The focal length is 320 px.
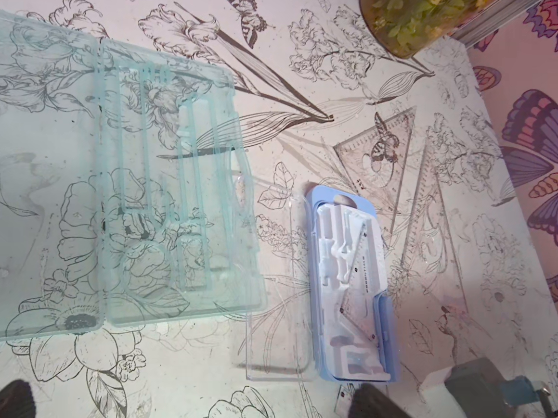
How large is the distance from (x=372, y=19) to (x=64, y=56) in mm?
523

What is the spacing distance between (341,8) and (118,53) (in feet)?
1.361

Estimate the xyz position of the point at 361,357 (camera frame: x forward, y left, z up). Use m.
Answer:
(0.369, -0.080, -0.146)

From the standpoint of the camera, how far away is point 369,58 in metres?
0.588

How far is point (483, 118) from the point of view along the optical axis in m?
0.768

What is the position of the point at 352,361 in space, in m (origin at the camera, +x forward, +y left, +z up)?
(0.362, -0.069, -0.148)

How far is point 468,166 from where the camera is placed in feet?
2.173

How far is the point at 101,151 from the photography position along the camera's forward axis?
0.855ft

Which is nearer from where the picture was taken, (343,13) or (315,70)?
(315,70)

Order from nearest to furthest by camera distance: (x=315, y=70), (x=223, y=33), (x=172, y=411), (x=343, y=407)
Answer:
1. (x=172, y=411)
2. (x=343, y=407)
3. (x=223, y=33)
4. (x=315, y=70)

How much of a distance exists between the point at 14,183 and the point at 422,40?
0.641m

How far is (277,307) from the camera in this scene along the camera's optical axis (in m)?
0.326

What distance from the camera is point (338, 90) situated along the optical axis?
1.666 feet

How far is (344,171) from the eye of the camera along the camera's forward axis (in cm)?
45.6

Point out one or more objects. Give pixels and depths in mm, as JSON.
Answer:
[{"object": "insert", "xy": [359, 259], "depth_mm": 415}]

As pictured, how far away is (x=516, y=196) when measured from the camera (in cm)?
73.1

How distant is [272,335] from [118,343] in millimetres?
145

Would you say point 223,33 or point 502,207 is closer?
point 223,33
